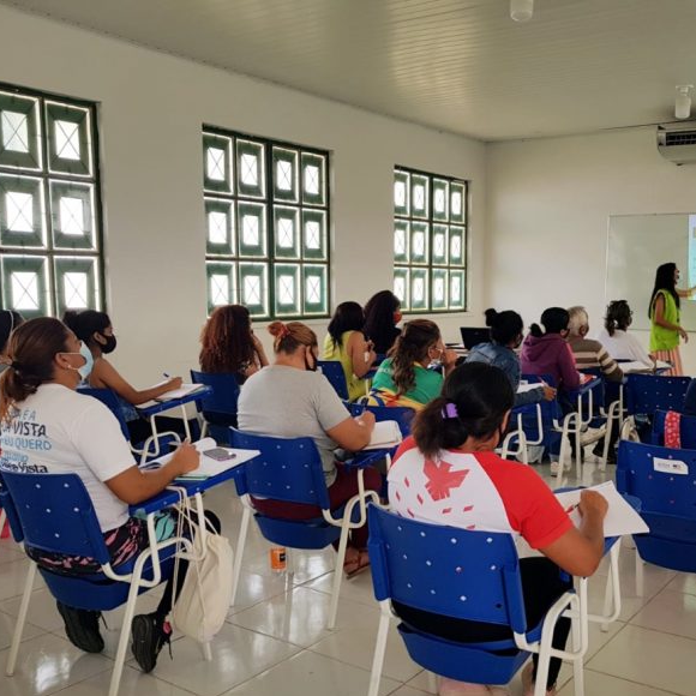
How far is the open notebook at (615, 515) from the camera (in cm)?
208.0
